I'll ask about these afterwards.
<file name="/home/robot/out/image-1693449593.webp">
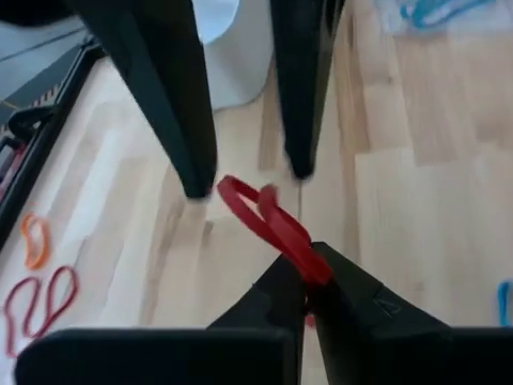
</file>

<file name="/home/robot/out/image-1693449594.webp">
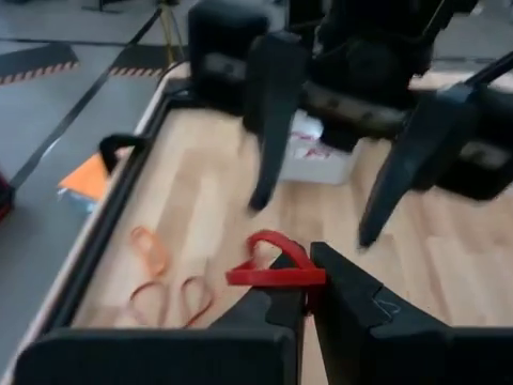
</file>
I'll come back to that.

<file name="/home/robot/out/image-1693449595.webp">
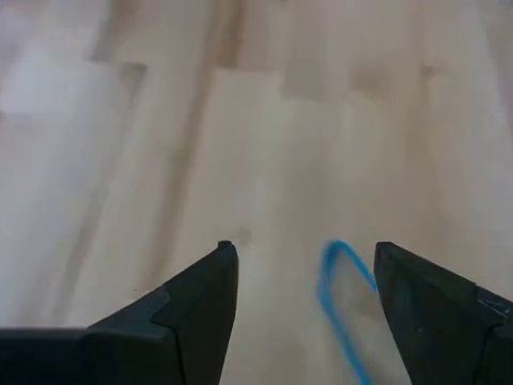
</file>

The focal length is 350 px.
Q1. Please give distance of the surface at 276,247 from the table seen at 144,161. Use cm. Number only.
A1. 8.9

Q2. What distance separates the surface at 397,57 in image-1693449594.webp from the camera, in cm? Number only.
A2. 16.9

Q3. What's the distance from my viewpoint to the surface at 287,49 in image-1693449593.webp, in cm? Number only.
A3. 8.0

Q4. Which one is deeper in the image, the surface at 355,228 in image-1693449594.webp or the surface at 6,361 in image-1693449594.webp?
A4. surface at 6,361 in image-1693449594.webp

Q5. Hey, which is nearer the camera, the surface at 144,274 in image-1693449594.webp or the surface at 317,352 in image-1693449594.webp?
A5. surface at 317,352 in image-1693449594.webp

